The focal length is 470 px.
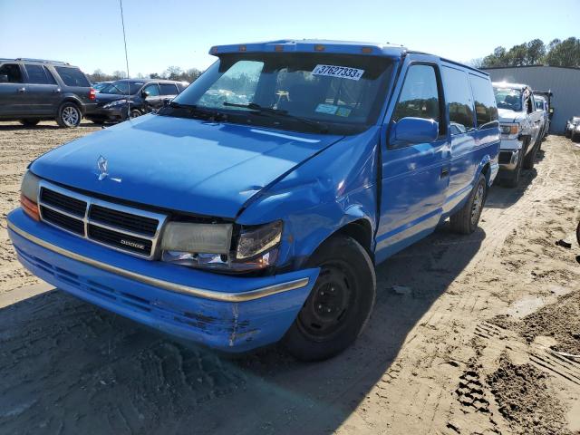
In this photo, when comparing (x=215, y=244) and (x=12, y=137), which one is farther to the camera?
(x=12, y=137)

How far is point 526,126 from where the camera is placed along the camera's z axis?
9.82 metres

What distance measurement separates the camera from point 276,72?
146 inches

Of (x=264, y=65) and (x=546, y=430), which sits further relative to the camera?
(x=264, y=65)

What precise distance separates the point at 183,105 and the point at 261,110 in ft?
2.41

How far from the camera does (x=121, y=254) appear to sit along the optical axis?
8.15 ft

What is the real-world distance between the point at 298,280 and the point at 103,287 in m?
1.05

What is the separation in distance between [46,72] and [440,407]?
1480 cm

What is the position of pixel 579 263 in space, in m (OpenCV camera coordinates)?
(3.30, 0.52, 5.34)

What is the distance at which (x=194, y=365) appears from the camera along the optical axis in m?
2.89

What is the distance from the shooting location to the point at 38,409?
2.45 metres

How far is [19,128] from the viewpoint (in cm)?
1402

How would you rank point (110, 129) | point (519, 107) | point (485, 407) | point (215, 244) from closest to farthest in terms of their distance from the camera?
point (215, 244), point (485, 407), point (110, 129), point (519, 107)

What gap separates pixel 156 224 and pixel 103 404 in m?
1.02

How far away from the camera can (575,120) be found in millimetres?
24688

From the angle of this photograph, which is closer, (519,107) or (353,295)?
(353,295)

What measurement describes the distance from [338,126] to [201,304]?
1.59 meters

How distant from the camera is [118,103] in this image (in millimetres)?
15594

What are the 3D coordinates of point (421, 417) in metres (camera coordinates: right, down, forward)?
(0.75, 1.13, 2.65)

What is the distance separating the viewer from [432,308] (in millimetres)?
4012

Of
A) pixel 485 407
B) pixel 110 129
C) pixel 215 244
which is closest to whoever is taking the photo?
pixel 215 244

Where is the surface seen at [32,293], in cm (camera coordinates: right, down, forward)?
(-205, 60, 373)

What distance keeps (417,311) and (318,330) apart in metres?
1.32
